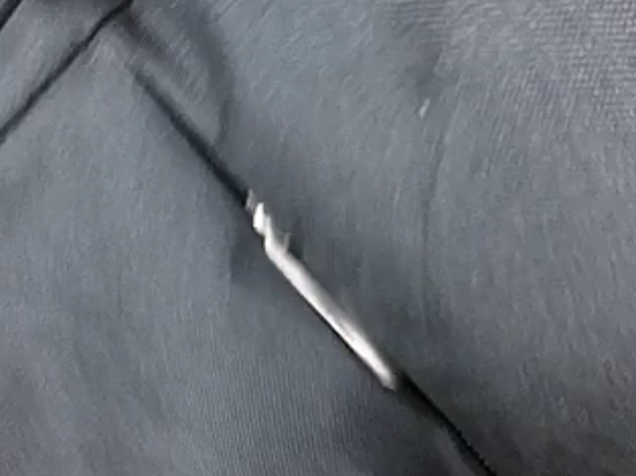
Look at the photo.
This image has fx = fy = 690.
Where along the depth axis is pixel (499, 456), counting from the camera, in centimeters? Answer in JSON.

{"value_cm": 10.7}

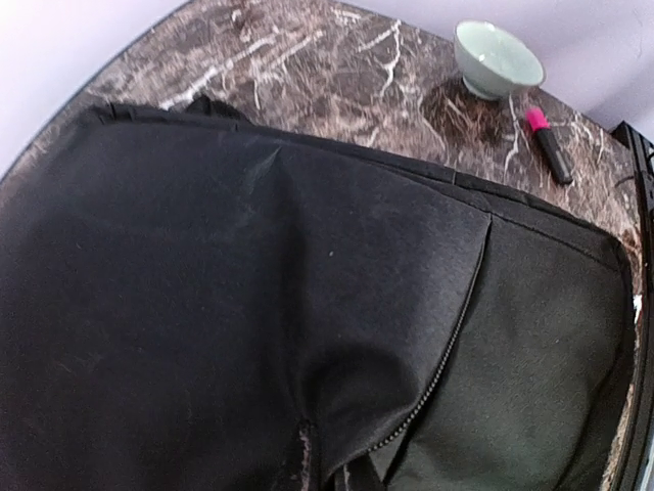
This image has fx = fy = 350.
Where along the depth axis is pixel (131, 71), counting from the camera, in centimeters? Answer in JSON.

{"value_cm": 34.4}

